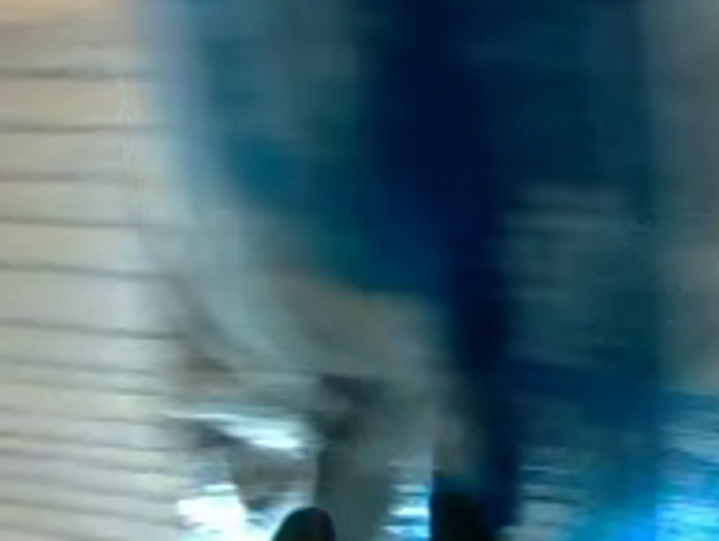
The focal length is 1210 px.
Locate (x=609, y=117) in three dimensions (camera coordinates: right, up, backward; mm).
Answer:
(20, 12, -97)

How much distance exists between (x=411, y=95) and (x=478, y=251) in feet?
0.05

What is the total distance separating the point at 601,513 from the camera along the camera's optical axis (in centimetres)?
11.1

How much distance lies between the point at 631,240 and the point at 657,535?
2.9 cm

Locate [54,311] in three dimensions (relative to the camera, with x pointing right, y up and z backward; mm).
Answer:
(-33, -4, -131)

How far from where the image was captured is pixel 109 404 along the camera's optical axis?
5.34 inches

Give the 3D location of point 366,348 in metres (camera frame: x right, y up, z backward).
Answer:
(0.001, -0.007, -0.110)

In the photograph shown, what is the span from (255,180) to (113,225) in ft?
0.07

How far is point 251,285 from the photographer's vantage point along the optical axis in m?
0.11

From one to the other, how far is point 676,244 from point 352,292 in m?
0.03

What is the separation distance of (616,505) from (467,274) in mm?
25

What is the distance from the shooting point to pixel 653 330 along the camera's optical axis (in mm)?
104

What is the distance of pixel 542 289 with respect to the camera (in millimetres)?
105

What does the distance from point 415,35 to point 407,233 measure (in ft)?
0.06

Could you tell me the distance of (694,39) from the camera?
0.09 meters

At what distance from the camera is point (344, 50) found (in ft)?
0.33

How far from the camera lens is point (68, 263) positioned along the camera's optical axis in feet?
0.42

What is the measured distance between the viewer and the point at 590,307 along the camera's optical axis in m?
0.10
